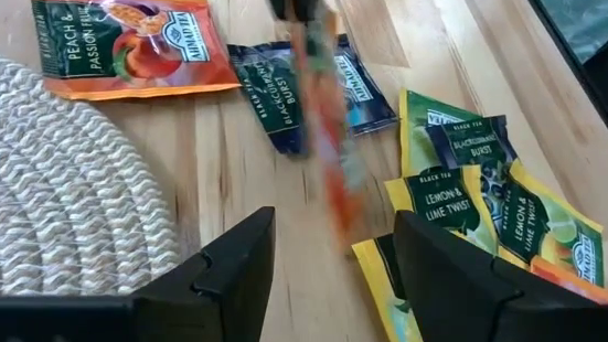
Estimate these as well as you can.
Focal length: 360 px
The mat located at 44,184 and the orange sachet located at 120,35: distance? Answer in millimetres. 75 mm
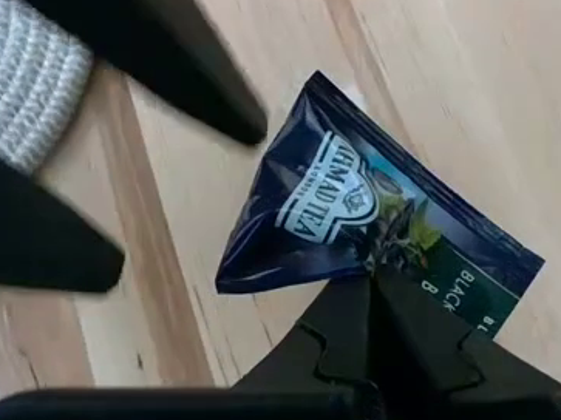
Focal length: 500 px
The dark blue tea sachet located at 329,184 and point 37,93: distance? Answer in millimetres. 163 mm
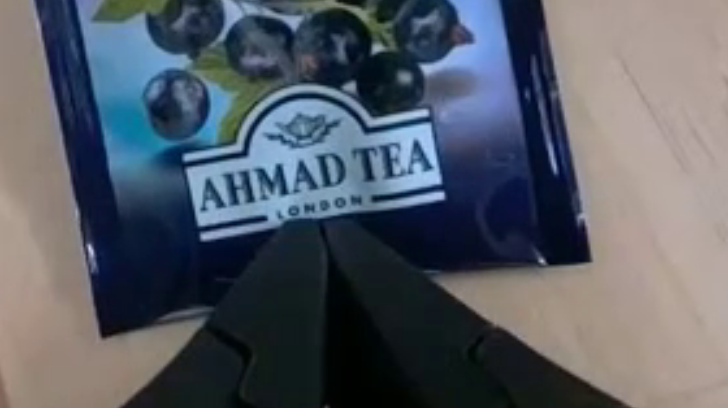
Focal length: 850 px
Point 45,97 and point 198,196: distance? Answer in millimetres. 29 mm
